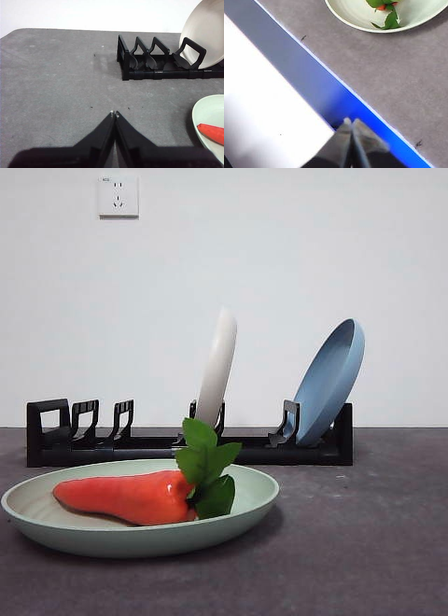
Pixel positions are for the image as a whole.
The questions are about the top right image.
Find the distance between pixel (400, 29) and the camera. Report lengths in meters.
about 0.368 meters
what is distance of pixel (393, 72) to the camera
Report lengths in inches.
about 14.8 inches
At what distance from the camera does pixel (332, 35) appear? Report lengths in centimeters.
about 42.4 centimeters
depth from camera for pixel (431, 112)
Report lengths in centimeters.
about 34.5 centimeters
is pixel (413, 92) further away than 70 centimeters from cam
no
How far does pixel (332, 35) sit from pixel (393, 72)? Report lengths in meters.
about 0.107 meters
